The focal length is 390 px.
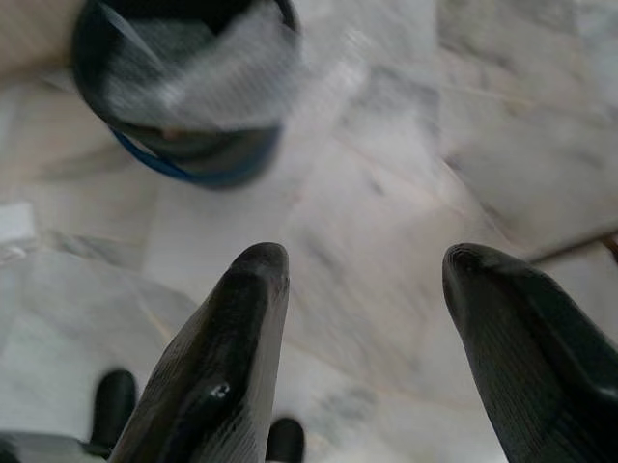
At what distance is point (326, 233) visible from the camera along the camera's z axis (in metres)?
0.720

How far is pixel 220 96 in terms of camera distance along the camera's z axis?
1.598ft

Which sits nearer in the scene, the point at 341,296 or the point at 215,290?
the point at 215,290

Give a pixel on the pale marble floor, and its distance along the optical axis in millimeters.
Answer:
[387, 174], 761 millimeters

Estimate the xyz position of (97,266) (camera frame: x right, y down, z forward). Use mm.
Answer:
(-364, 72, 687)

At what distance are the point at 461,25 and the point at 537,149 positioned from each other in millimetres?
316

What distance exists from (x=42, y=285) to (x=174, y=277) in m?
0.220

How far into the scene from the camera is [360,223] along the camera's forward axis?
2.399 ft

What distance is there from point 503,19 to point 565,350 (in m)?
1.010

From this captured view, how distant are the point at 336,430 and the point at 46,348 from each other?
1.646 ft

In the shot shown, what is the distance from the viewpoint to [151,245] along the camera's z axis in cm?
70.5

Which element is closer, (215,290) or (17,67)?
(215,290)

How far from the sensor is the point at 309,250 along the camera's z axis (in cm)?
71.2

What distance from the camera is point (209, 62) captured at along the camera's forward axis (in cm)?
46.5

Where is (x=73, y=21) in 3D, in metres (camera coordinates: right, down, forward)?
(-0.308, -0.273, 0.527)

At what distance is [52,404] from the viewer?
0.640m

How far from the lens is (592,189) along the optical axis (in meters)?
0.840
